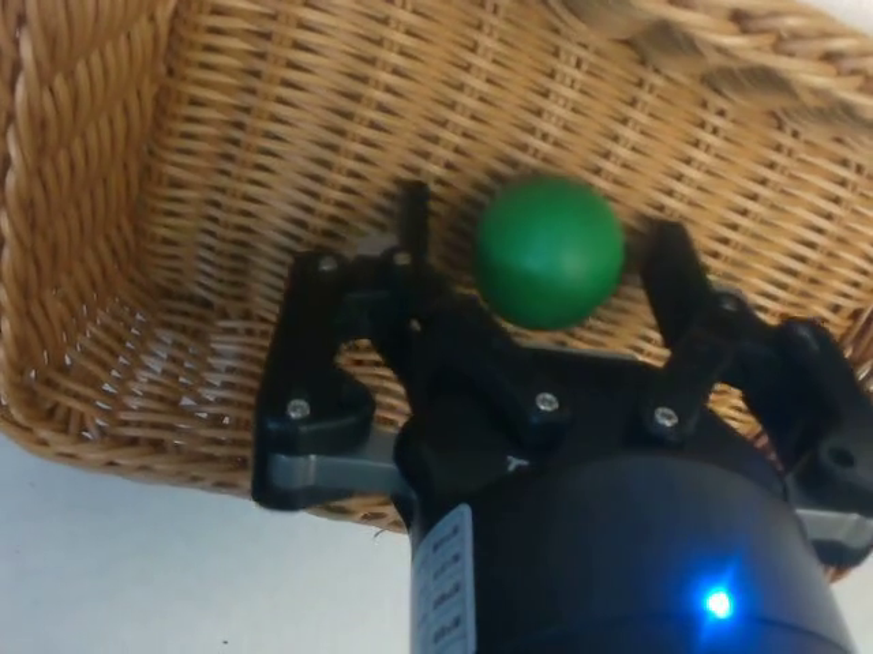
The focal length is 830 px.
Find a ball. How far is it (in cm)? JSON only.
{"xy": [551, 252], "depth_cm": 22.5}
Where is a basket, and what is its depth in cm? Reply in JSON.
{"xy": [273, 123], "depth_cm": 23.3}
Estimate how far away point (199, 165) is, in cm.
24.0
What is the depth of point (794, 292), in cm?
28.3
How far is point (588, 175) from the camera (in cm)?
24.9
